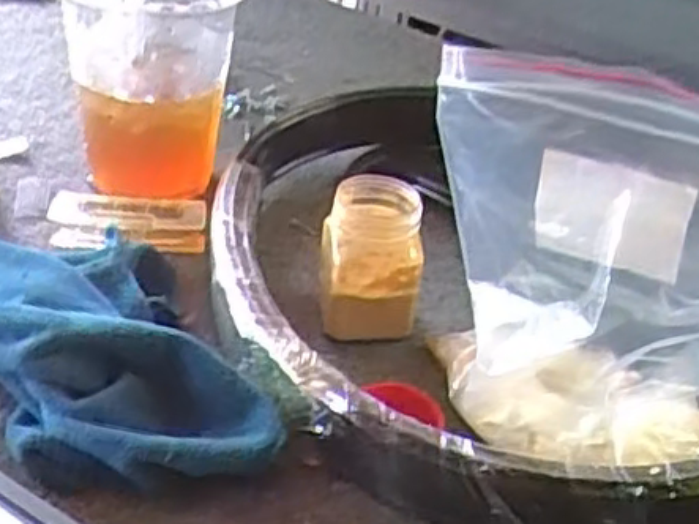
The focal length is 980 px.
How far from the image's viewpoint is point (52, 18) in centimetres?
79.9

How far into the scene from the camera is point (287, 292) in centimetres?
57.3

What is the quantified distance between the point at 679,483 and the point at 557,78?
173 millimetres

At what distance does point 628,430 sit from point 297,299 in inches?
8.14

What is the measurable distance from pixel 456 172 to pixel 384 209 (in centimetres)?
8.5

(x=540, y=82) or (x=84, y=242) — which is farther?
(x=84, y=242)

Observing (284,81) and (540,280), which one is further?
(284,81)

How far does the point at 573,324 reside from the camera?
0.396 metres

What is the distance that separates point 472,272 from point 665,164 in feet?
0.340

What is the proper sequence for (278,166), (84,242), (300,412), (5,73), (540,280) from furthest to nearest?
(5,73)
(278,166)
(84,242)
(540,280)
(300,412)

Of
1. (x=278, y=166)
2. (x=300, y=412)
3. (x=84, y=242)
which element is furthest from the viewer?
(x=278, y=166)

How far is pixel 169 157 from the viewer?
2.075ft

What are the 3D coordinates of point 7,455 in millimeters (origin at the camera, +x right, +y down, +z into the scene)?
(-147, 83, 425)

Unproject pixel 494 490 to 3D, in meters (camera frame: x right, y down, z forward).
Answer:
(0.060, 0.095, 0.407)

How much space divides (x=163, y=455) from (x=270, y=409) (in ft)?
0.183

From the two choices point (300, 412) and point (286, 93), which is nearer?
point (300, 412)

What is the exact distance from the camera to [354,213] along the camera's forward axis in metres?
0.510

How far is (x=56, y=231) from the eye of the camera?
565 mm

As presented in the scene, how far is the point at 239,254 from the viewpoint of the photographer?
1.624ft

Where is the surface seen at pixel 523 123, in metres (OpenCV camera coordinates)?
(0.073, -0.058, 0.410)

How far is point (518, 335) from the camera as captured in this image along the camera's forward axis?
0.420 meters

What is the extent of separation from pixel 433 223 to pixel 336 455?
8.12 inches

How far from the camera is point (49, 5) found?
793 millimetres
